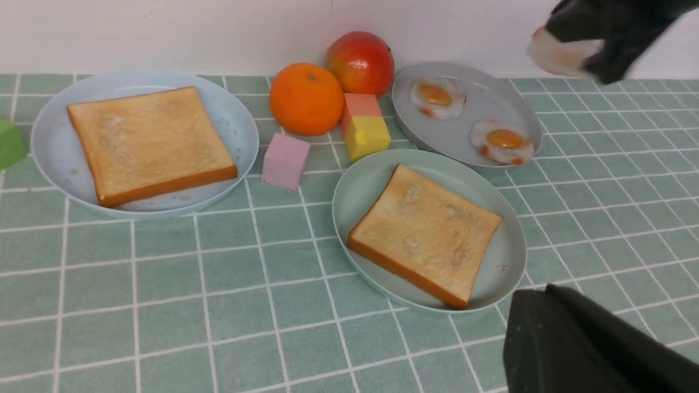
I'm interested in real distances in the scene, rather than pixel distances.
- Point (11, 59) and point (354, 193): distance?
- 13.9 inches
- Which is nearest the camera out of point (338, 153) and point (644, 79)?
- point (338, 153)
- Depth to point (681, 224), please.
- 22.8 inches
- How far does point (338, 153) sit from point (660, 326)?
- 13.8 inches
- Camera-to-point (354, 193) range?
- 18.6 inches
- Say whether point (468, 188) is located less than 40 inches from the camera that shot this. Answer yes or no.
- yes
- What's the depth to point (660, 326)?
- 18.3 inches
